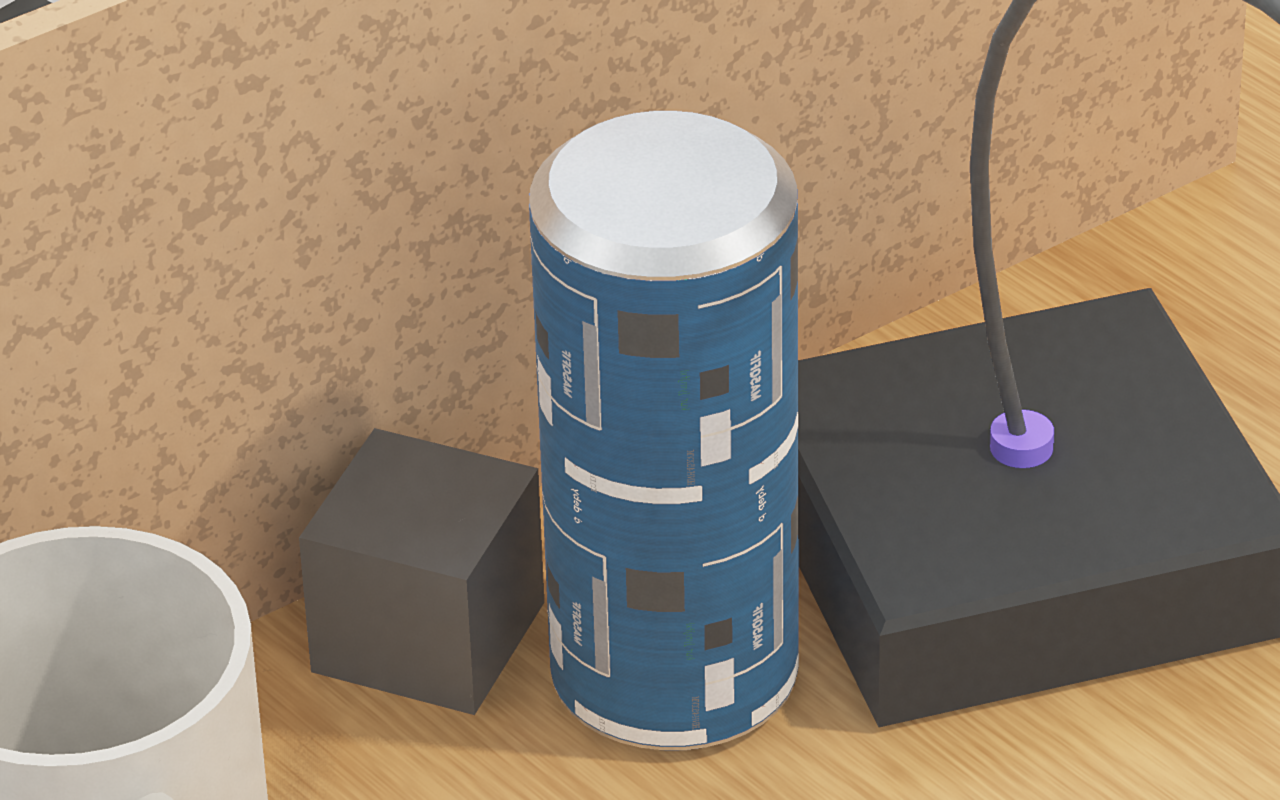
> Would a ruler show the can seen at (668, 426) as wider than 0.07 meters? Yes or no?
No
